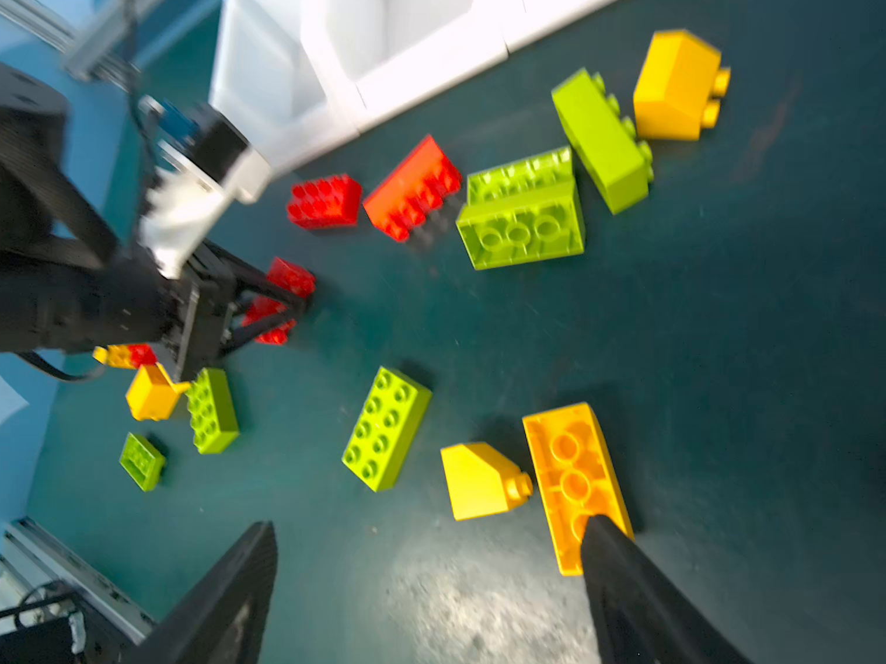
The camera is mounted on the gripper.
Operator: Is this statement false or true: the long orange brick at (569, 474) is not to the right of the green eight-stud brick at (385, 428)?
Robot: false
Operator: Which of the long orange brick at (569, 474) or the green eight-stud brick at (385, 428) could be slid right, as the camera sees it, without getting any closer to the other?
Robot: the long orange brick
